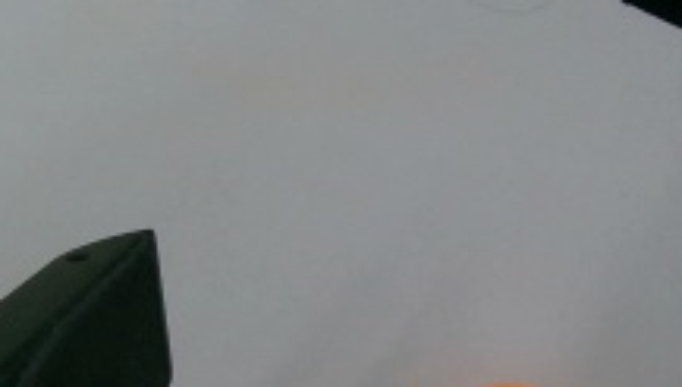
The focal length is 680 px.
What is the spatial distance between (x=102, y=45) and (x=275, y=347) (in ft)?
0.431

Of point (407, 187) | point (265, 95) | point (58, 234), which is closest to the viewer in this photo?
point (58, 234)

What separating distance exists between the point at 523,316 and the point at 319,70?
116 millimetres

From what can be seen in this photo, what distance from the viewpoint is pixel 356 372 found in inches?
7.22

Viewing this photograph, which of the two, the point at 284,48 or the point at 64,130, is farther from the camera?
the point at 284,48

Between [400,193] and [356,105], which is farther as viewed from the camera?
[356,105]

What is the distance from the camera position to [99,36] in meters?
0.255

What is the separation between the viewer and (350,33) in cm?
26.9

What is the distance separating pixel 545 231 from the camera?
21.8 centimetres

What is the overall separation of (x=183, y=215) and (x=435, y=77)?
107 mm

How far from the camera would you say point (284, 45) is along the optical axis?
0.261 m

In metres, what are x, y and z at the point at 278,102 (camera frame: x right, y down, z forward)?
(-0.021, -0.031, 0.243)

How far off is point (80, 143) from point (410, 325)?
0.119 m

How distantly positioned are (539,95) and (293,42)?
94 mm

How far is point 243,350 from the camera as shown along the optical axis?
0.185m

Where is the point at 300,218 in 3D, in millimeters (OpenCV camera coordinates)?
(-12, 8, 213)

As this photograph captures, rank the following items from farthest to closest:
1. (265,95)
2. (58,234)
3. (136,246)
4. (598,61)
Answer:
1. (598,61)
2. (265,95)
3. (58,234)
4. (136,246)

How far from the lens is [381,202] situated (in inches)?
8.66

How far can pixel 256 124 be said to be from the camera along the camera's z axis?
0.775ft

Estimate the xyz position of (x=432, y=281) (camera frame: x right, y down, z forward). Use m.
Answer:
(0.028, 0.027, 0.203)

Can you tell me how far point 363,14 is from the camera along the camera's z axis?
276 mm

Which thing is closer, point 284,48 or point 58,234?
point 58,234

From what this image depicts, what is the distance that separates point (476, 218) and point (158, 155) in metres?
0.103
